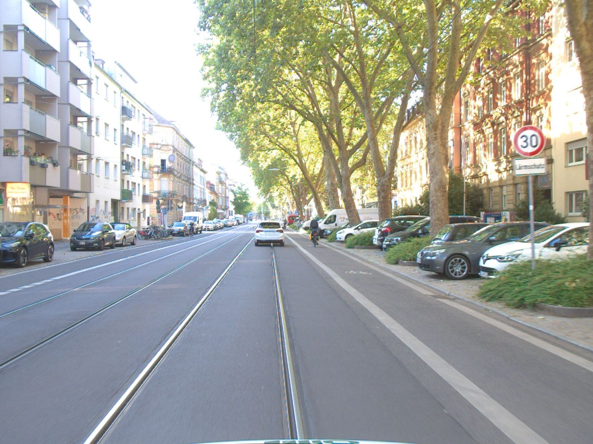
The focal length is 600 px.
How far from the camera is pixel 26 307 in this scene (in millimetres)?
10211

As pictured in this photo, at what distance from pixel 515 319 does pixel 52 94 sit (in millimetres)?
35197

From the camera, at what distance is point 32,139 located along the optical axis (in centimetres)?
3739

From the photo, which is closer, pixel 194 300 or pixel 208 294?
pixel 194 300

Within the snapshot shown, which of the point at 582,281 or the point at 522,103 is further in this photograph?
the point at 522,103

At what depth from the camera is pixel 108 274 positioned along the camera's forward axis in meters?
16.4

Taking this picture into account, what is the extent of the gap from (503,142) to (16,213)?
33.3 meters

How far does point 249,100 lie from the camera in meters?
43.2

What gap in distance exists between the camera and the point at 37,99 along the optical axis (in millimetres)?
37982

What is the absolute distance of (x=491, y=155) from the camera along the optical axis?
45990 mm

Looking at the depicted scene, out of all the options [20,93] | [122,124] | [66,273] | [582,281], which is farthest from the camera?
[122,124]

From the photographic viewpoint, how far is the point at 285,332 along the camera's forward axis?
8.17 meters

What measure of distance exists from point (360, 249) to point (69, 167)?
71.5 feet

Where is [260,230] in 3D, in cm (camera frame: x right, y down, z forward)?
(-202, 47, 3367)

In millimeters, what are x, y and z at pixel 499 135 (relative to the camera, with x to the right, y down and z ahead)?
(14757, -5974, 43855)

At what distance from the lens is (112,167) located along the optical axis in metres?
56.1

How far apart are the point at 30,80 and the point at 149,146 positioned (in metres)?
41.3

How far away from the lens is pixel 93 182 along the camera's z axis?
45.8 metres

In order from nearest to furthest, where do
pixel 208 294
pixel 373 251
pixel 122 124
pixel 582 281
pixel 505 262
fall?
pixel 582 281 → pixel 208 294 → pixel 505 262 → pixel 373 251 → pixel 122 124

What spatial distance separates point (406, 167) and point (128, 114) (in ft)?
111

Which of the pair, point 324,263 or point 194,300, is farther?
point 324,263

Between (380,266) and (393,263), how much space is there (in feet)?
3.92

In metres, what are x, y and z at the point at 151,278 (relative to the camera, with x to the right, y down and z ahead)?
(-3.66, 1.37, 15.01)
